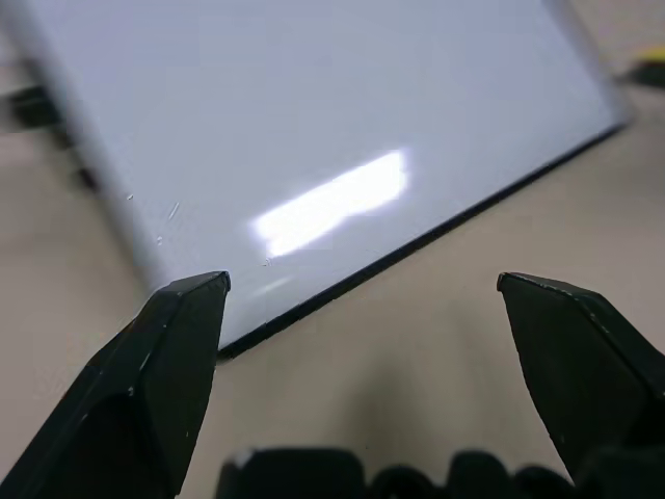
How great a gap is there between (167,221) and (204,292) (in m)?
0.107

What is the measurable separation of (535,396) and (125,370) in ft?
0.264

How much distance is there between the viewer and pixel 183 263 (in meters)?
0.179

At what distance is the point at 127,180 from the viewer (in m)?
0.179

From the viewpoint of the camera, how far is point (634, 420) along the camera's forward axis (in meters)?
0.061

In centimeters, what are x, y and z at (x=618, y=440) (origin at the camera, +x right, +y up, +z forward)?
(4.5, -3.0, 6.3)

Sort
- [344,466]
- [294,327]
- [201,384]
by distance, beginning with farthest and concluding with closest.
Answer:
[294,327], [201,384], [344,466]

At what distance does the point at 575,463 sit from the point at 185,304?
3.02 inches

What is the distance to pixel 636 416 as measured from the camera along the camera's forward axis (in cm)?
6.0

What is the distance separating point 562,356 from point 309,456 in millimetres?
53

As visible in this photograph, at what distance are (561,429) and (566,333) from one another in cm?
1.9

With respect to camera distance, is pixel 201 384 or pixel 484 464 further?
pixel 201 384

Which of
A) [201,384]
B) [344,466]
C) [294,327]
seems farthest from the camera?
[294,327]

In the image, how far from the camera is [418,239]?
0.686 feet

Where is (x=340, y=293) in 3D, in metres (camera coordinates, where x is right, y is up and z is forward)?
(0.003, -0.020, 0.193)

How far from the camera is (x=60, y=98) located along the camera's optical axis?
0.580 feet

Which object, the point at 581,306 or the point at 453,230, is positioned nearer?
the point at 581,306

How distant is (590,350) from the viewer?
69 millimetres

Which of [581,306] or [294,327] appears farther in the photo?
[294,327]

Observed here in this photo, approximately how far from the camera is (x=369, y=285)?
20.0cm

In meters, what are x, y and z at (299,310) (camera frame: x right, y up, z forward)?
(-0.015, -0.027, 0.185)

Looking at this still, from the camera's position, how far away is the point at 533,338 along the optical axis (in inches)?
3.51
